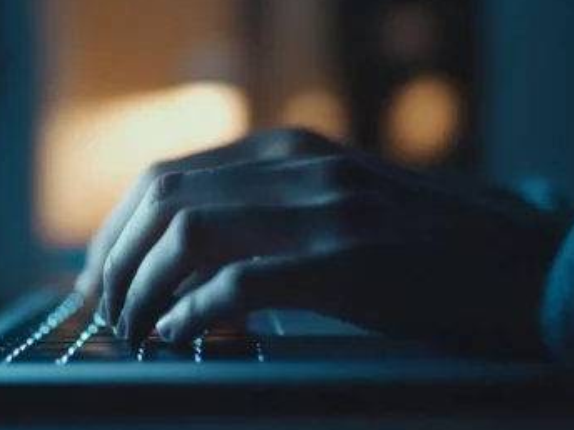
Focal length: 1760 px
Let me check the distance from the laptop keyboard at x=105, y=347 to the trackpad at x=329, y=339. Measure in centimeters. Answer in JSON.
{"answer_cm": 9.0}
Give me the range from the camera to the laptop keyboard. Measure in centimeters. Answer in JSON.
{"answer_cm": 67.1}
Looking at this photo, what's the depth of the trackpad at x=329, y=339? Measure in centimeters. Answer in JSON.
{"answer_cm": 69.3}
